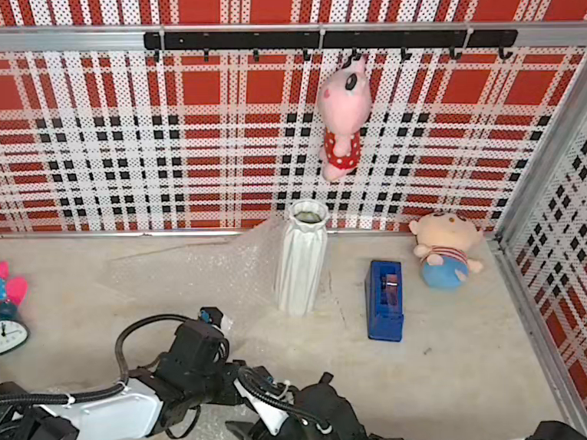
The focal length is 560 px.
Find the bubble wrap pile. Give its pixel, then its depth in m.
(235, 277), 1.101 m
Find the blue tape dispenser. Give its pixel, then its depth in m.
(386, 319), 1.022 m
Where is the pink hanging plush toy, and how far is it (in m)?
(343, 120), 0.939 m
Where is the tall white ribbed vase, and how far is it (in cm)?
(301, 259), 97.8 cm
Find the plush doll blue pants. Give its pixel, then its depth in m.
(446, 244), 1.143 m
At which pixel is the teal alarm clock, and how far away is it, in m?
(1, 329), 1.015 m
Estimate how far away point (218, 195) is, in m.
1.23
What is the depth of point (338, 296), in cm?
113.2
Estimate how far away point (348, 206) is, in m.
1.25
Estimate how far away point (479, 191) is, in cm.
120.3
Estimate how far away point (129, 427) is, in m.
0.63
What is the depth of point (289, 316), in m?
1.10
